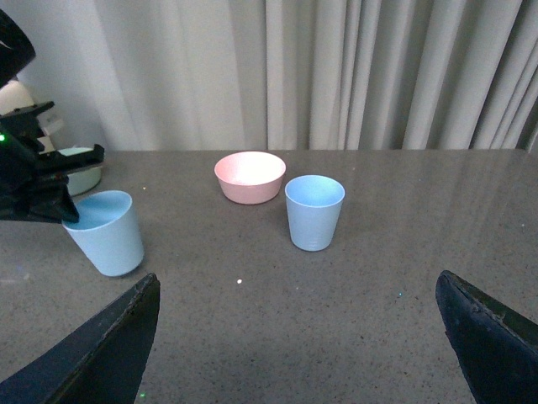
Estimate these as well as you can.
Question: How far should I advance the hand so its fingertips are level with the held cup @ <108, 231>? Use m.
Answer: about 0.219m

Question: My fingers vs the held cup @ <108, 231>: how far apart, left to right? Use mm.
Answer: 182mm to the left

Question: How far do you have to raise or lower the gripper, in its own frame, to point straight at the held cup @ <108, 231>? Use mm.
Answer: 133mm down

